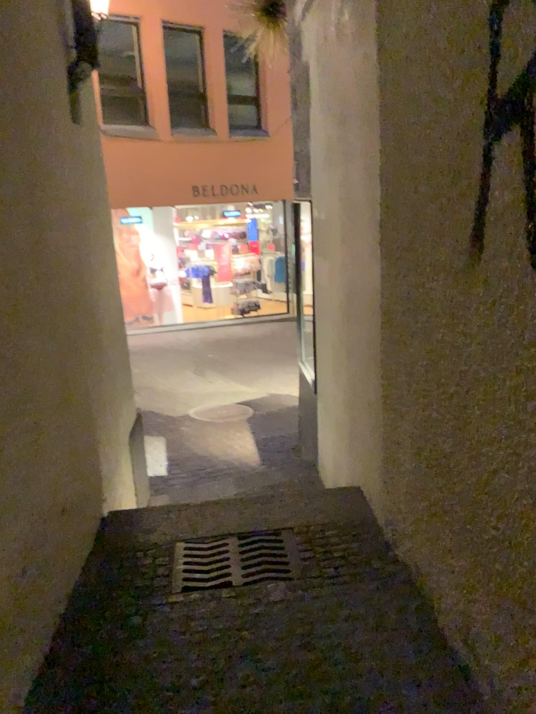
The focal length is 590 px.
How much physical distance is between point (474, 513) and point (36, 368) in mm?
1460

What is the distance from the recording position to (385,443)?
256 centimetres

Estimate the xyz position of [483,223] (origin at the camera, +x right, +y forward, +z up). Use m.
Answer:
(0.51, 1.41, 0.30)

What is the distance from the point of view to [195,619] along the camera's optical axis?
6.85ft

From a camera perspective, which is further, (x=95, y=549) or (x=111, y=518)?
(x=111, y=518)

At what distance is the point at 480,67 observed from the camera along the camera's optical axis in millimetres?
1335

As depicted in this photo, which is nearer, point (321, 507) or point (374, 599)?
point (374, 599)

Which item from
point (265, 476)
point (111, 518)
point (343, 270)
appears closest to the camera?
point (111, 518)

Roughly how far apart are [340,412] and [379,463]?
2.47 ft

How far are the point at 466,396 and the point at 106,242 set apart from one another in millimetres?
2414

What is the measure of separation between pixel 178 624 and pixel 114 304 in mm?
1925

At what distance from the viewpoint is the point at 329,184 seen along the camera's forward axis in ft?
11.8

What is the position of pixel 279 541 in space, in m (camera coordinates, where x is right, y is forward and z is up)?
(0.05, 2.59, -0.84)

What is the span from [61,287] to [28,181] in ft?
1.52

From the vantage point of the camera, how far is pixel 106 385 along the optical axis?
3.07 m

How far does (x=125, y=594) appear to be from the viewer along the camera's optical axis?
2.22 metres

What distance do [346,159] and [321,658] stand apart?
210 centimetres

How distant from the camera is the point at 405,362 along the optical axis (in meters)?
2.17

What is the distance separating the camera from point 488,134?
1328mm

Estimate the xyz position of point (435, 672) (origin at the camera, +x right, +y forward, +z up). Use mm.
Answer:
(503, 1775, -965)

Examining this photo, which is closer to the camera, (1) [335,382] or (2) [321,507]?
(2) [321,507]

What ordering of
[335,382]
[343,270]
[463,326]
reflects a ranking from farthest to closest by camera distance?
[335,382] > [343,270] > [463,326]

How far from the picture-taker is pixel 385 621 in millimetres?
2016
